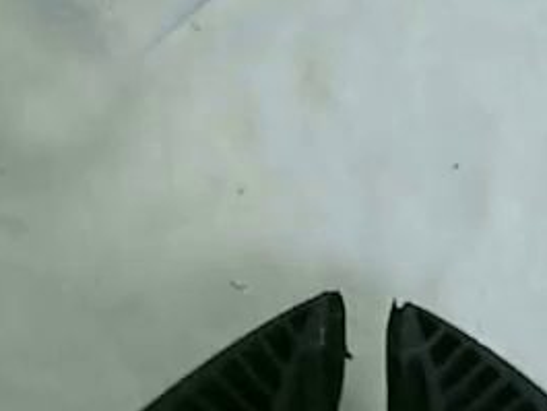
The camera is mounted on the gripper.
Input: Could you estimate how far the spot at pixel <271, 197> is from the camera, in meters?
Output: 0.156 m.
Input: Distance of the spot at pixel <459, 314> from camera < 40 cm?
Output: yes
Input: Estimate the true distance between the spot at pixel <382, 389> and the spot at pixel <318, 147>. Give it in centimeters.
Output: I'd say 4.2 cm.
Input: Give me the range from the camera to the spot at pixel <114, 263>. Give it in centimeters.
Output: It's roughly 15.9 cm from the lens.
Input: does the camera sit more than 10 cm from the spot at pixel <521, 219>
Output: yes
